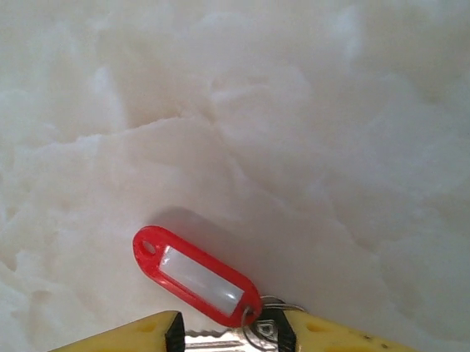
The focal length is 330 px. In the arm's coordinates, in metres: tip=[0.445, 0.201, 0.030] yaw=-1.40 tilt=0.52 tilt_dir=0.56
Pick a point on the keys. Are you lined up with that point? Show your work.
Keys: at (248, 347)
Going straight down, the gripper lands at: (240, 311)
Error right in the image ~ 0.002 m
Error up in the image ~ -0.013 m
Image right, in the arm's axes = (cos(yaw), sin(yaw)) = (cos(-1.40), sin(-1.40)) = (0.170, -0.985)
Image up, in the arm's axes = (-sin(yaw), cos(yaw)) = (0.985, 0.170)
Move = error right * image right + error up * image up = 0.002 * (0.170, -0.985) + (-0.013) * (0.985, 0.170) = (-0.012, -0.004) m
Target = tip + move = (0.445, 0.201) + (-0.012, -0.004) = (0.433, 0.197) m
Distance to move = sqrt((-0.012)**2 + (-0.004)**2) = 0.013 m
Lined up (within 0.02 m)? 0.013 < 0.02, so yes
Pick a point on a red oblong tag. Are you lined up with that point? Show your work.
Red oblong tag: at (197, 277)
Going straight down, the gripper lands at: (240, 311)
Error right in the image ~ -0.015 m
Error up in the image ~ 0.011 m
Image right, in the arm's axes = (cos(yaw), sin(yaw)) = (cos(-1.40), sin(-1.40)) = (0.170, -0.985)
Image up, in the arm's axes = (-sin(yaw), cos(yaw)) = (0.985, 0.170)
Move = error right * image right + error up * image up = -0.015 * (0.170, -0.985) + 0.011 * (0.985, 0.170) = (0.008, 0.017) m
Target = tip + move = (0.445, 0.201) + (0.008, 0.017) = (0.453, 0.218) m
Distance to move = sqrt(0.008**2 + 0.017**2) = 0.019 m
Lined up (within 0.02 m)? 0.019 < 0.02, so yes
